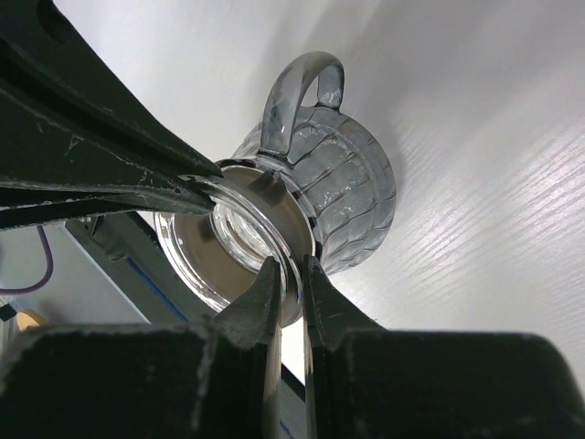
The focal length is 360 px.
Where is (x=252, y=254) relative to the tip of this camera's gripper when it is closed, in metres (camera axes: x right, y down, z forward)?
(-0.020, -0.001, 0.021)

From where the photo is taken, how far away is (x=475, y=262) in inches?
8.51

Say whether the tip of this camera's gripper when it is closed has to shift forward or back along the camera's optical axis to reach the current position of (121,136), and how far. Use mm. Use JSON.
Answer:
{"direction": "back", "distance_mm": 48}

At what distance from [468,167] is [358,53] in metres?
0.089

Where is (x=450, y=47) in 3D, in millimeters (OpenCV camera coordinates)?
(78, -88, 179)

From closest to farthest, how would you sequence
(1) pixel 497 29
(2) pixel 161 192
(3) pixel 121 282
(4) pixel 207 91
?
(2) pixel 161 192
(1) pixel 497 29
(4) pixel 207 91
(3) pixel 121 282

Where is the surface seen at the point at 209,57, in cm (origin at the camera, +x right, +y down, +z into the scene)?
(-6.1, -11.6, 25.0)

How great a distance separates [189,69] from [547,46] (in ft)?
0.724

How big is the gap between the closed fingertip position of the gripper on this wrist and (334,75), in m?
0.104

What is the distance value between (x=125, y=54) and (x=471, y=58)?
25.8cm

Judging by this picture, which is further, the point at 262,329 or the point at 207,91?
the point at 207,91

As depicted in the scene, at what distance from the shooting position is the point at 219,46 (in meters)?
0.243

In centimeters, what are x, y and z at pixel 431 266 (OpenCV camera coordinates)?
(8.8, 2.9, 23.2)

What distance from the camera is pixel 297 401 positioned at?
0.365 m

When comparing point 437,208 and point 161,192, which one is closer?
point 161,192

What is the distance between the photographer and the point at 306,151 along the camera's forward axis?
0.562 ft

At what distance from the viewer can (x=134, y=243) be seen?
1.275 ft

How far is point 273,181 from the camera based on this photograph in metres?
0.149

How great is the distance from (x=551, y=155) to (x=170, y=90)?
259mm

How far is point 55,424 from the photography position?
0.030 meters

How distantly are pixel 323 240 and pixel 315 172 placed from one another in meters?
0.032

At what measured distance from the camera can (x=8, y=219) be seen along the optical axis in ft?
0.376

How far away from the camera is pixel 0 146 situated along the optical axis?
6.9 cm

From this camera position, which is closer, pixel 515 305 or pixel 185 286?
pixel 515 305

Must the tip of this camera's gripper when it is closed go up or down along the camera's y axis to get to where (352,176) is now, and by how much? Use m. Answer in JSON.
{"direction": "up", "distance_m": 0.039}

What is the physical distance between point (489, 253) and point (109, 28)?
327 millimetres

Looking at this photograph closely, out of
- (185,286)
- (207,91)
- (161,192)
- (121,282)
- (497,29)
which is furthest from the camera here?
(121,282)
